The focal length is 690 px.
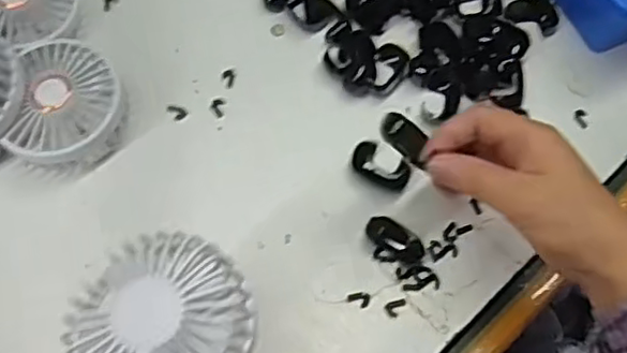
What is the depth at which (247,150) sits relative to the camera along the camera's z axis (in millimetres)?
503

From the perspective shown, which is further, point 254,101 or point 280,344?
point 254,101

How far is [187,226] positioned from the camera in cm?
48.1

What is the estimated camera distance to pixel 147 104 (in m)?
0.51

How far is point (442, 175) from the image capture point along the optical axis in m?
0.39

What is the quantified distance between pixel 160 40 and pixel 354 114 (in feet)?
0.54

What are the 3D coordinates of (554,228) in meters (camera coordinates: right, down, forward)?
(0.131, 0.028, 0.369)

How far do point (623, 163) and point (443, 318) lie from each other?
18.3cm

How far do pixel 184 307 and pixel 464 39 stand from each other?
0.32 meters

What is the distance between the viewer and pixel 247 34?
538 millimetres

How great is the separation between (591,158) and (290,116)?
22.5 centimetres

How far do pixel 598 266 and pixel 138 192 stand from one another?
30.3cm

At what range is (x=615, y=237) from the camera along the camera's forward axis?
36.6 centimetres

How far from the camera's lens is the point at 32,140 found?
1.520ft

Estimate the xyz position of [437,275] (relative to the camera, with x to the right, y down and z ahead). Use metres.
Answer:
(0.084, 0.066, 0.466)

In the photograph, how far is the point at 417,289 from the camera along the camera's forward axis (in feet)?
1.51

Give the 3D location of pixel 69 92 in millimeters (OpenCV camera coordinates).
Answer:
(-166, -57, 473)

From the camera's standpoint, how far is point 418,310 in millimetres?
456

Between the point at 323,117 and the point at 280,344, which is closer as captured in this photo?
the point at 280,344

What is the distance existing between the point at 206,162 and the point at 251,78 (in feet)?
0.24
